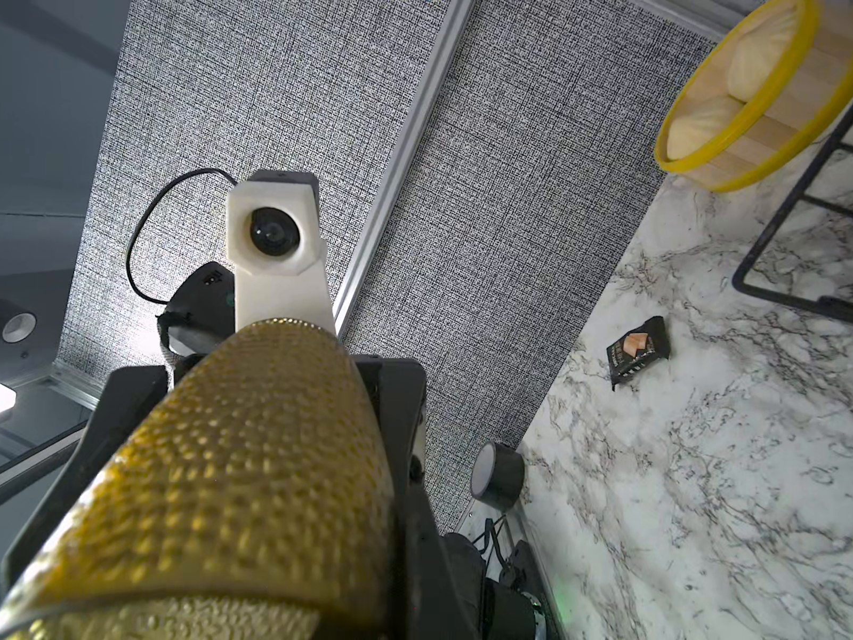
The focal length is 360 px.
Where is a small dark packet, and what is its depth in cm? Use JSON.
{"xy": [644, 345], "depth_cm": 41.5}
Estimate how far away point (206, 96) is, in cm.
66.5
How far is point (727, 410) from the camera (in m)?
0.311
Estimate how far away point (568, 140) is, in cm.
60.2
